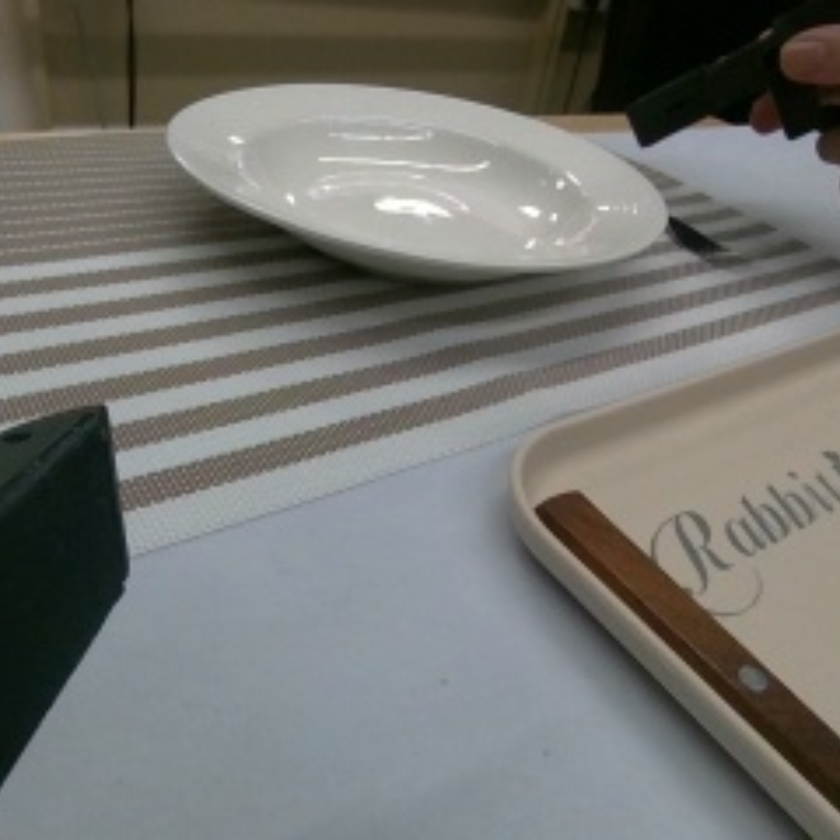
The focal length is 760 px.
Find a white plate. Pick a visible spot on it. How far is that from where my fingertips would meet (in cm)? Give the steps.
Where the fingertips would meet: pixel (483, 433), depth ~ 11.2 cm
White plate: pixel (428, 183), depth ~ 38.0 cm
Forward = object depth - fingertip depth = 38.0 - 11.2 = 26.8 cm
Right of the fingertips ~ -0.4 cm
Down from the fingertips ~ -12.0 cm
Straight-line distance = sqrt(forward**2 + right**2 + down**2) = sqrt(26.8**2 + (-0.4)**2 + (-12.0)**2) = 29.4 cm
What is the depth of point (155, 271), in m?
0.284
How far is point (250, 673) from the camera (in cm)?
15.5
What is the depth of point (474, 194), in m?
0.378
